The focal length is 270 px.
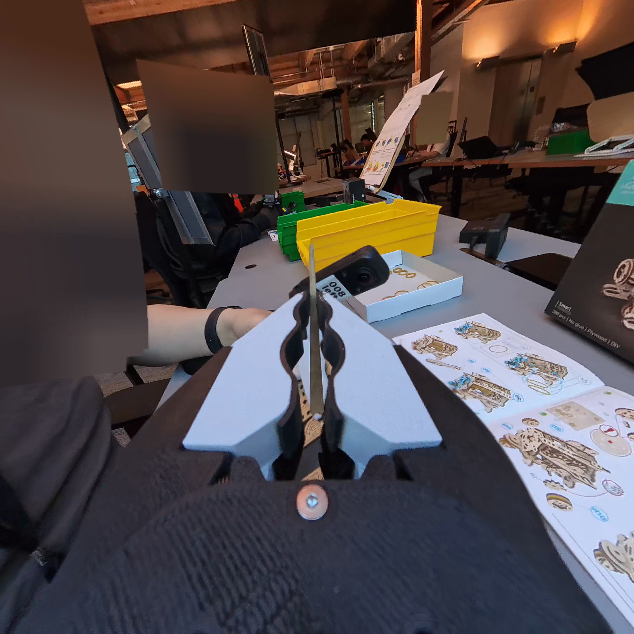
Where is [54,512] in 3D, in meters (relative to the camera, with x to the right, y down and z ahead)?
(-0.221, 0.164, 0.224)

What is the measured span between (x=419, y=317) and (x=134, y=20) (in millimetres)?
5775

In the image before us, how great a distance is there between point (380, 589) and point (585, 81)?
2347 millimetres

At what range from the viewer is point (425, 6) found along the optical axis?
3552mm

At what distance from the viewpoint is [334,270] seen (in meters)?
0.294

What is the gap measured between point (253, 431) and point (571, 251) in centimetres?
68.0

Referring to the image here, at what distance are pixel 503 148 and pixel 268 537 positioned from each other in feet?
10.158

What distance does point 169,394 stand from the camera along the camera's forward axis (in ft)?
1.157

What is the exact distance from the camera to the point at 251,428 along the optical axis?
0.221ft

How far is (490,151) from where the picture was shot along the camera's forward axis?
6.722ft

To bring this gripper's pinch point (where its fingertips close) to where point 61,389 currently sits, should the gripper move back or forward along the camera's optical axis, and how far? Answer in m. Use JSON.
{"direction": "forward", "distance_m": 0.106}

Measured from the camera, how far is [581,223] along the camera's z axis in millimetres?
2062

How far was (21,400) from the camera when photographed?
0.228m

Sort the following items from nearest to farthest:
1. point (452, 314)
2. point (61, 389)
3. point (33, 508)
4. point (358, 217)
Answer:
point (33, 508) → point (61, 389) → point (452, 314) → point (358, 217)

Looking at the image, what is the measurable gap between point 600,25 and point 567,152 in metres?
5.269

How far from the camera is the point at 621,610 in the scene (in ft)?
0.458

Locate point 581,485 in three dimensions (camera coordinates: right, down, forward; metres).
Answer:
(0.185, 0.118, 0.186)

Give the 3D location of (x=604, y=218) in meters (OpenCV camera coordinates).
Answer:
(0.304, -0.105, 0.282)

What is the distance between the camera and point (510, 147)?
222.3 cm

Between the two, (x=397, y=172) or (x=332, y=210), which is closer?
(x=332, y=210)

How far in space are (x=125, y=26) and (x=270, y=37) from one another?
1.948 meters

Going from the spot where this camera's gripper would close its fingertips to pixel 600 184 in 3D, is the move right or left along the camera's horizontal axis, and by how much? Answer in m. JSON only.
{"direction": "right", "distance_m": 1.586}

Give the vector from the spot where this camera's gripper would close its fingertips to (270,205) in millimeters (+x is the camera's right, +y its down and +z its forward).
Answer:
(-207, -484, 1034)

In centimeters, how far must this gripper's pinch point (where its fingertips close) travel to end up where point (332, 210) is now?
86.6

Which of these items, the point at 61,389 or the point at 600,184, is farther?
the point at 600,184

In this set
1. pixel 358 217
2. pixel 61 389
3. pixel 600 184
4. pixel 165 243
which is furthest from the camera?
pixel 600 184

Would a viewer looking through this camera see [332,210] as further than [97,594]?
Yes
